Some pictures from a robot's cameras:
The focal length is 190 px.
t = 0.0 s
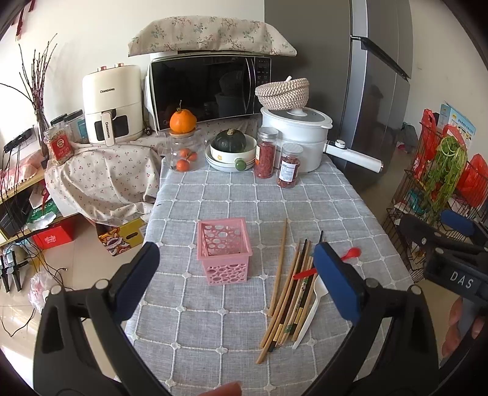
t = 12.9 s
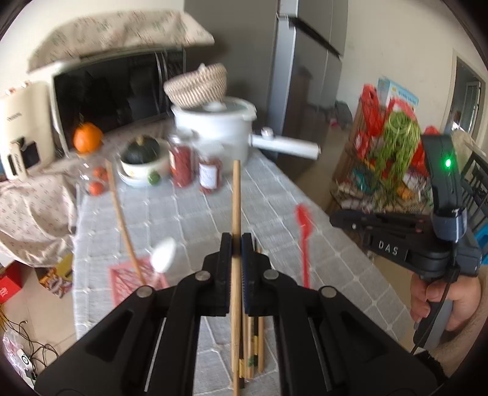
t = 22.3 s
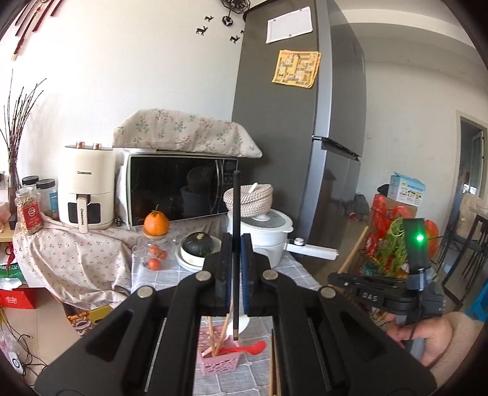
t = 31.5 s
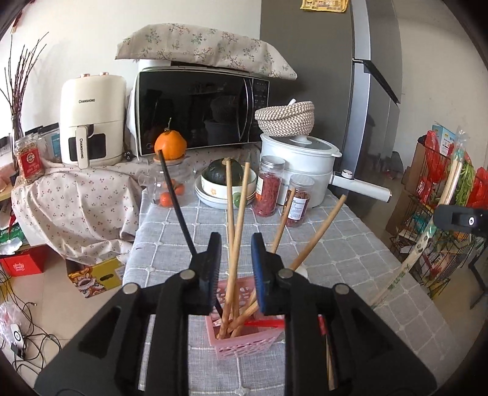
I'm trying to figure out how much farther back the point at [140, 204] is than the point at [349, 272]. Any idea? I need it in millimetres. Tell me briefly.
217 mm.

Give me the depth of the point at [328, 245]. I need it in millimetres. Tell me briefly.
384 mm, roughly.

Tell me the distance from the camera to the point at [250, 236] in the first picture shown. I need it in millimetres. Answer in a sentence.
The point at [250, 236] in the first picture shown sits about 395 mm away.

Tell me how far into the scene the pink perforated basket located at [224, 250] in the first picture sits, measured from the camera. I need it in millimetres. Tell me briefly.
342 mm, roughly.

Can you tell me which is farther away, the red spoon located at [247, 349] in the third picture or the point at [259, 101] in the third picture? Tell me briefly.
Farther: the point at [259, 101] in the third picture

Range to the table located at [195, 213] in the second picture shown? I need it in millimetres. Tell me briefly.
Somewhere near 414 mm.

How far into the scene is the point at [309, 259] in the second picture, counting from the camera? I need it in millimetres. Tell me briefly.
Close to 335 mm.

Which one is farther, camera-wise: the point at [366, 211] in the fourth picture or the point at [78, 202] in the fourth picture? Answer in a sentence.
That's the point at [366, 211] in the fourth picture.

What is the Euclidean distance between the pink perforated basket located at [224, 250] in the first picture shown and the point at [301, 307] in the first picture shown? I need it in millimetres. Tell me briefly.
roughly 177 mm

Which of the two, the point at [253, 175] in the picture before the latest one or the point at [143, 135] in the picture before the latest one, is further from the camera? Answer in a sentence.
That's the point at [253, 175] in the picture before the latest one.

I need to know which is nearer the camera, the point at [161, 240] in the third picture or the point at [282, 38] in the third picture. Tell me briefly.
The point at [161, 240] in the third picture.

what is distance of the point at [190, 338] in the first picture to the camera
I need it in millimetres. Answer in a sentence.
It's roughly 220 mm from the lens.

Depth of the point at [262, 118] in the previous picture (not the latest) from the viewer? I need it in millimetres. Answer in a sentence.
The point at [262, 118] in the previous picture (not the latest) sits about 900 mm away.

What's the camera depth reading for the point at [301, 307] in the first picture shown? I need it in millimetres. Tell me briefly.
Depth: 260 mm.

